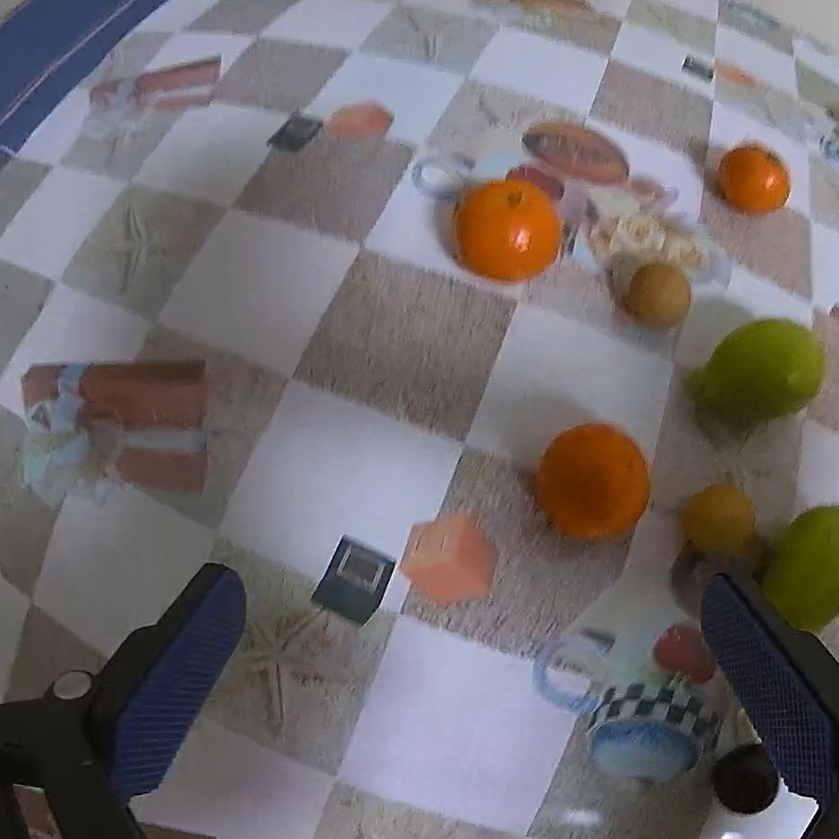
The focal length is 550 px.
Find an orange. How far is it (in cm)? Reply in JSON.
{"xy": [590, 486], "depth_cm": 15.5}
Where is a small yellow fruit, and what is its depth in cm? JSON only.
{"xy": [719, 521], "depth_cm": 16.5}
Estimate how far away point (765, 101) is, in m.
0.273
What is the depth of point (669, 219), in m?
0.229
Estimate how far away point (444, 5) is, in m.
0.276
